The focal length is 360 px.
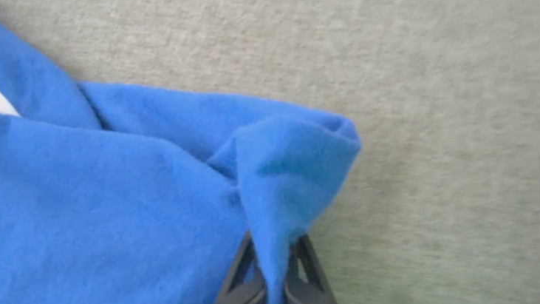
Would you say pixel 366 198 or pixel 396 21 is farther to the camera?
pixel 396 21

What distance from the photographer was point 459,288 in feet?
0.391

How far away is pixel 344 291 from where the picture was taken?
0.123m

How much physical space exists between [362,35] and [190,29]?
0.244 feet

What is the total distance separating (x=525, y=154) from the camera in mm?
131

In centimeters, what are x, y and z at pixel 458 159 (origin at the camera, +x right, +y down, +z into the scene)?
(7.0, 0.3, 13.3)

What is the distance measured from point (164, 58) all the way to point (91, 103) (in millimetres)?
36

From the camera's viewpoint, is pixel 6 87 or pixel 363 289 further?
pixel 6 87

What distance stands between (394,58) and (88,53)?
0.437 feet

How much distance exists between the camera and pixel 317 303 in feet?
0.231

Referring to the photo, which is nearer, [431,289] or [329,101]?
[431,289]

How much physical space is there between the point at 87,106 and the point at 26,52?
4.0 centimetres

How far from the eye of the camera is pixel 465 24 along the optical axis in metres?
0.153

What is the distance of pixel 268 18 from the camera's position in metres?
0.163

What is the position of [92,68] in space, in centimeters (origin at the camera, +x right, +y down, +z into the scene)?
(-7.8, -3.7, 16.4)

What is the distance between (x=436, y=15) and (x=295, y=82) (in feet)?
0.218

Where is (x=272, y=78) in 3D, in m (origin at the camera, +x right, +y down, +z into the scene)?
(0.001, -0.030, 0.153)

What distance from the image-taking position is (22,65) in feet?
0.497

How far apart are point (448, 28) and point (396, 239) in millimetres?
91

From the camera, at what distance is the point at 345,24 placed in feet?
0.519

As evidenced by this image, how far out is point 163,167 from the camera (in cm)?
12.2
